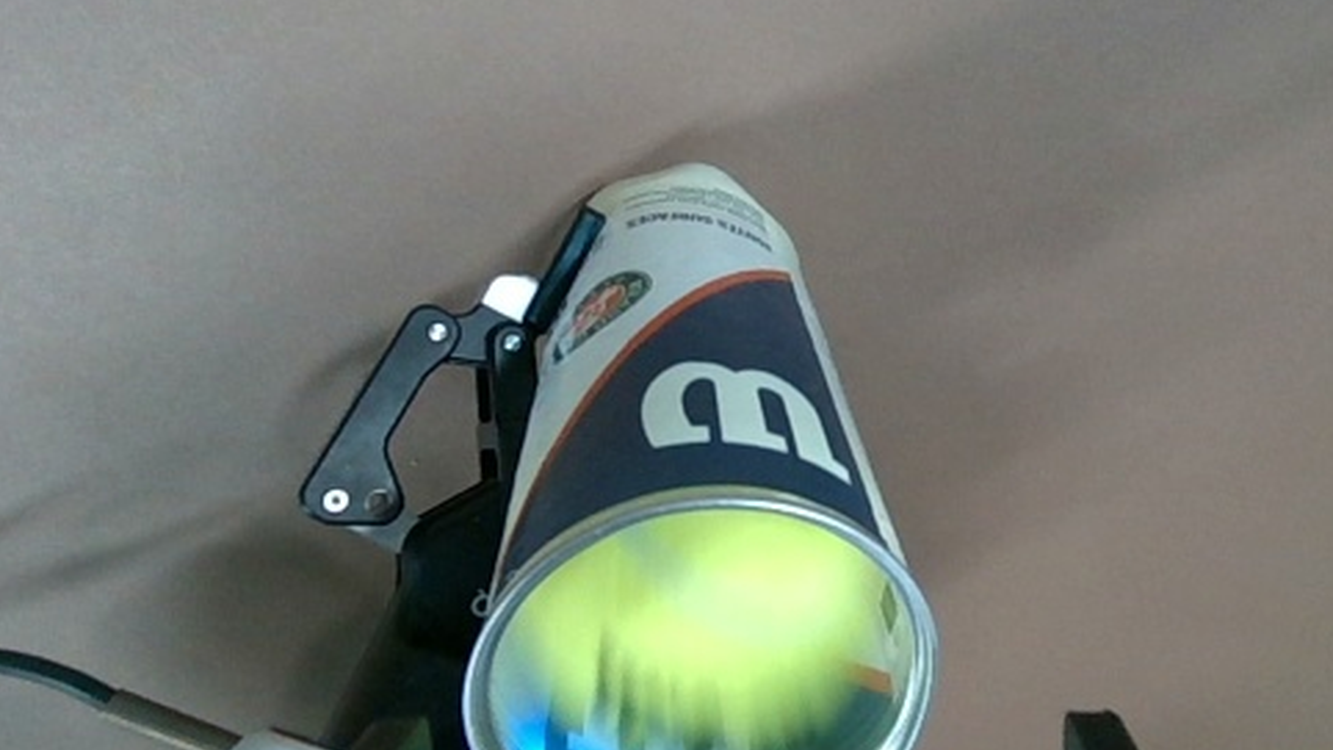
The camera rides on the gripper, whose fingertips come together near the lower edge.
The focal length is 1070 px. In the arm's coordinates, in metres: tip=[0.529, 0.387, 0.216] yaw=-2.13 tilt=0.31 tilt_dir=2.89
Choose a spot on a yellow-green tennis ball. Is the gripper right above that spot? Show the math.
Yellow-green tennis ball: pixel (692, 657)
Where the gripper would land: (746, 665)
Gap right in the image ≈ -0.008 m
Gap up in the image ≈ 0.002 m
Image right, in the arm's axes = (cos(yaw), sin(yaw)) = (cos(-2.13), sin(-2.13)) = (-0.531, -0.848)
Image up, in the arm's axes = (-sin(yaw), cos(yaw)) = (0.848, -0.531)
Move = gap right × image right + gap up × image up = -0.008 × (-0.531, -0.848) + 0.002 × (0.848, -0.531) = (0.006, 0.006) m
Goal = tip + move = (0.529, 0.387) + (0.006, 0.006) = (0.535, 0.393) m
Length of the move = √(0.006² + 0.006²) = 0.008 m
Lined up (within 0.02 m)? 0.008 < 0.02, so yes
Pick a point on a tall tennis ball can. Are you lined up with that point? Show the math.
Tall tennis ball can: pixel (706, 408)
Where the gripper would land: (746, 665)
Gap right in the image ≈ -0.004 m
Gap up in the image ≈ 0.037 m
Image right, in the arm's axes = (cos(yaw), sin(yaw)) = (cos(-2.13), sin(-2.13)) = (-0.531, -0.848)
Image up, in the arm's axes = (-sin(yaw), cos(yaw)) = (0.848, -0.531)
Move = gap right × image right + gap up × image up = -0.004 × (-0.531, -0.848) + 0.037 × (0.848, -0.531) = (0.033, -0.016) m
Goal = tip + move = (0.529, 0.387) + (0.033, -0.016) = (0.562, 0.371) m
Length of the move = √(0.033² + (-0.016)²) = 0.037 m
Lined up (within 0.02 m)? 0.037 ≥ 0.02, so no
